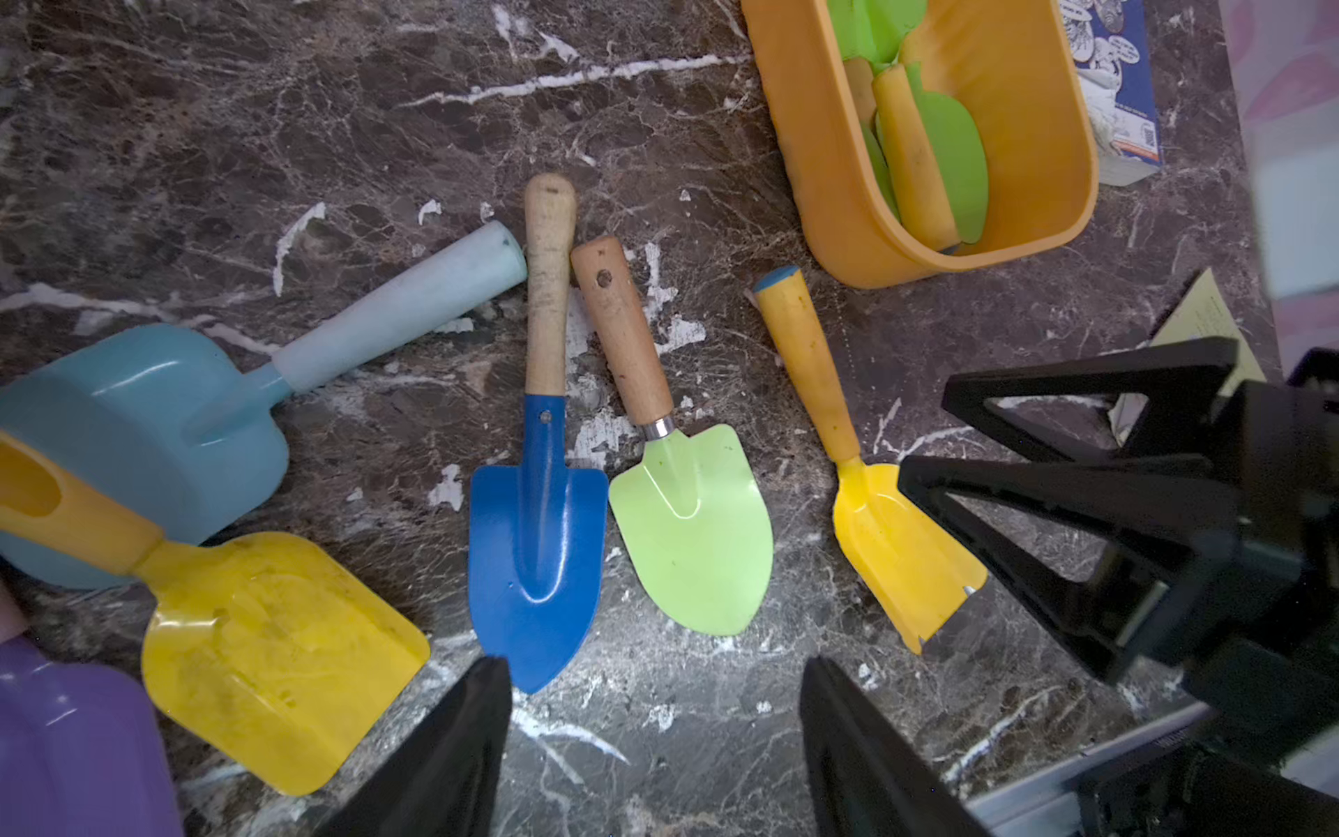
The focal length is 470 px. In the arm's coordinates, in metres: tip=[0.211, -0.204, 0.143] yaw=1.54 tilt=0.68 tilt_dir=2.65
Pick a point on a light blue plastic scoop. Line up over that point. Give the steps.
Light blue plastic scoop: at (146, 413)
Spot straight below the gripper: (558, 570)
Error right in the image ≈ -0.151 m
Error up in the image ≈ 0.061 m
Image right, in the arm's axes = (cos(yaw), sin(yaw)) = (cos(1.54), sin(1.54)) = (0.031, 1.000)
Image up, in the arm's axes = (-sin(yaw), cos(yaw)) = (-1.000, 0.031)
Move = error right × image right + error up × image up = -0.151 × (0.031, 1.000) + 0.061 × (-1.000, 0.031) = (-0.066, -0.149) m
Goal = tip + move = (0.211, -0.204) + (-0.066, -0.149) = (0.145, -0.353) m
Length of the move = √((-0.066)² + (-0.149)²) = 0.163 m
Lined up before the move (within 0.02 m)? 0.163 ≥ 0.02, so no
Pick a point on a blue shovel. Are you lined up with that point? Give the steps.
Blue shovel: at (537, 507)
Spot straight below the gripper: (558, 570)
Error right in the image ≈ -0.011 m
Error up in the image ≈ 0.027 m
Image right, in the arm's axes = (cos(yaw), sin(yaw)) = (cos(1.54), sin(1.54)) = (0.031, 1.000)
Image up, in the arm's axes = (-sin(yaw), cos(yaw)) = (-1.000, 0.031)
Move = error right × image right + error up × image up = -0.011 × (0.031, 1.000) + 0.027 × (-1.000, 0.031) = (-0.027, -0.010) m
Goal = tip + move = (0.211, -0.204) + (-0.027, -0.010) = (0.184, -0.214) m
Length of the move = √((-0.027)² + (-0.010)²) = 0.029 m
Lined up (within 0.02 m)? 0.029 ≥ 0.02, so no
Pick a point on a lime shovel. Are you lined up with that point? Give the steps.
Lime shovel: at (690, 513)
Spot straight below the gripper: (558, 570)
Error right in the image ≈ 0.065 m
Error up in the image ≈ 0.023 m
Image right, in the arm's axes = (cos(yaw), sin(yaw)) = (cos(1.54), sin(1.54)) = (0.031, 1.000)
Image up, in the arm's axes = (-sin(yaw), cos(yaw)) = (-1.000, 0.031)
Move = error right × image right + error up × image up = 0.065 × (0.031, 1.000) + 0.023 × (-1.000, 0.031) = (-0.021, 0.066) m
Goal = tip + move = (0.211, -0.204) + (-0.021, 0.066) = (0.190, -0.138) m
Length of the move = √((-0.021)² + 0.066²) = 0.069 m
Lined up (within 0.02 m)? 0.069 ≥ 0.02, so no
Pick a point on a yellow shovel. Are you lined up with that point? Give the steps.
Yellow shovel: at (918, 570)
Spot straight below the gripper: (558, 570)
Error right in the image ≈ 0.195 m
Error up in the image ≈ -0.009 m
Image right, in the arm's axes = (cos(yaw), sin(yaw)) = (cos(1.54), sin(1.54)) = (0.031, 1.000)
Image up, in the arm's axes = (-sin(yaw), cos(yaw)) = (-1.000, 0.031)
Move = error right × image right + error up × image up = 0.195 × (0.031, 1.000) + (-0.009) × (-1.000, 0.031) = (0.015, 0.195) m
Goal = tip + move = (0.211, -0.204) + (0.015, 0.195) = (0.226, -0.009) m
Length of the move = √(0.015² + 0.195²) = 0.196 m
Lined up (within 0.02 m)? 0.196 ≥ 0.02, so no
